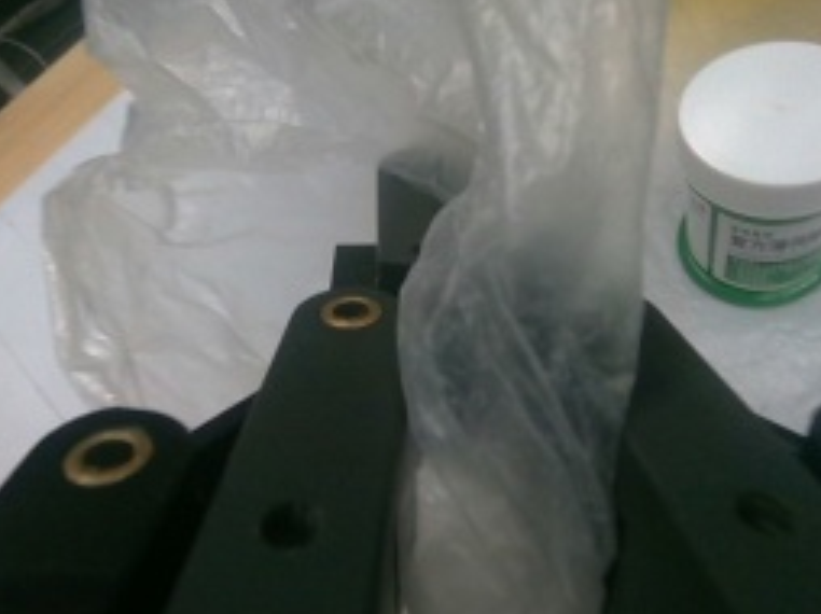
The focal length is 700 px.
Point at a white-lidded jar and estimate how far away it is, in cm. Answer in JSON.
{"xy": [783, 114], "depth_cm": 14.5}
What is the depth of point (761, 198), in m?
0.143
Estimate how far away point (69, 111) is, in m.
0.349
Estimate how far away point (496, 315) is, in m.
0.074
